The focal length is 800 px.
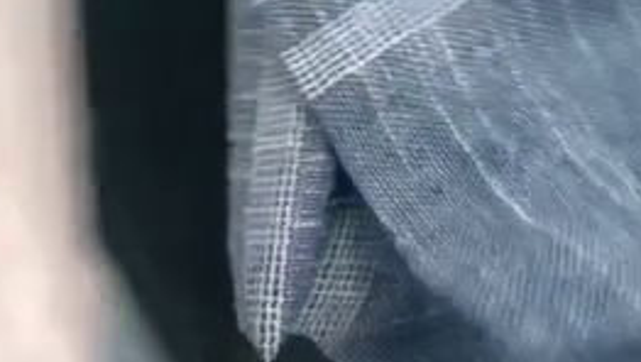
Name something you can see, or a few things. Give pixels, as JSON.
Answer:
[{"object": "striped shirt", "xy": [265, 287]}]

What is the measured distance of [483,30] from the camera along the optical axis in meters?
0.122

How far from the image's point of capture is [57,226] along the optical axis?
25.1 centimetres

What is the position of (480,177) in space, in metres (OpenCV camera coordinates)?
(0.023, 0.000, 0.122)

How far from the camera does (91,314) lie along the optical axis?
0.243m

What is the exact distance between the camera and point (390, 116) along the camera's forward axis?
11.8cm

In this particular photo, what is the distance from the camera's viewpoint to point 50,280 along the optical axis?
24.4 centimetres

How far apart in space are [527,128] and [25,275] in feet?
0.580

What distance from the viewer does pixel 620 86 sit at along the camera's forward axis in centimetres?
12.9

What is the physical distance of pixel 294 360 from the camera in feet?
0.306

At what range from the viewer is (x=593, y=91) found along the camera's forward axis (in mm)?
128

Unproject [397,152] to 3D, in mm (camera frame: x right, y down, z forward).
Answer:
(10, -4, 119)

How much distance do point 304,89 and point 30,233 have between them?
0.165 metres
